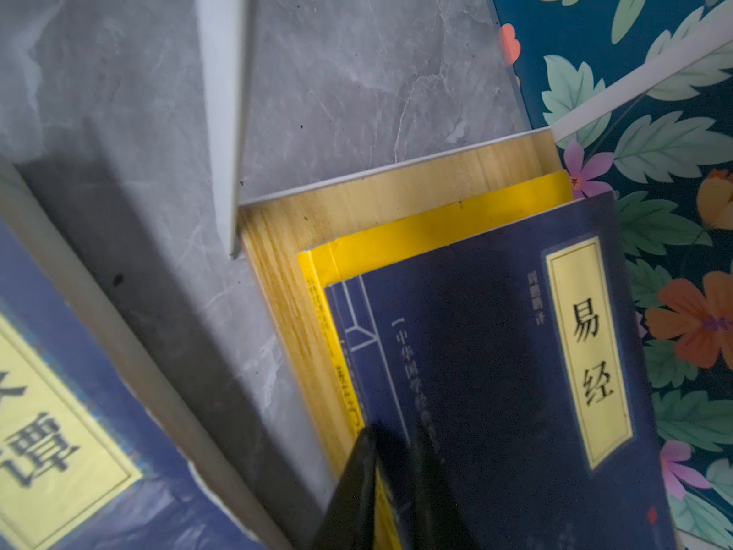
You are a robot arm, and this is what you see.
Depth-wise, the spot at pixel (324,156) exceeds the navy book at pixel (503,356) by 2.0 in.
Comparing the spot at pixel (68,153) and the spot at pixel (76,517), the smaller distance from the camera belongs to the spot at pixel (76,517).
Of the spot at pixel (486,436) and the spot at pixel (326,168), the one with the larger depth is the spot at pixel (326,168).
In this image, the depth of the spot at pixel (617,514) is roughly 5.2 in.
